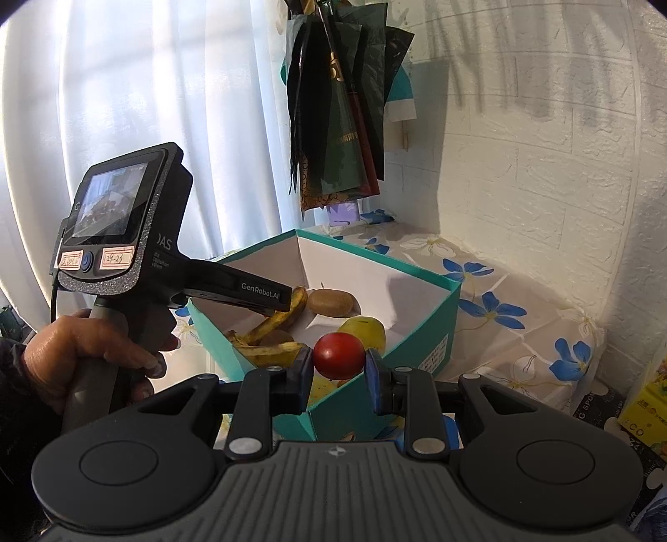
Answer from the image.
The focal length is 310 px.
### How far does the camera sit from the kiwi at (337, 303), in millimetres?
approximately 444 millimetres

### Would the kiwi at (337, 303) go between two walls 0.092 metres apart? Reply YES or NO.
YES

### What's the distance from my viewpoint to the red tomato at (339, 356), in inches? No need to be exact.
approximately 5 inches

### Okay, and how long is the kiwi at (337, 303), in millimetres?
approximately 67 millimetres

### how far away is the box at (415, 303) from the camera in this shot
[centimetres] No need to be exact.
approximately 36 centimetres

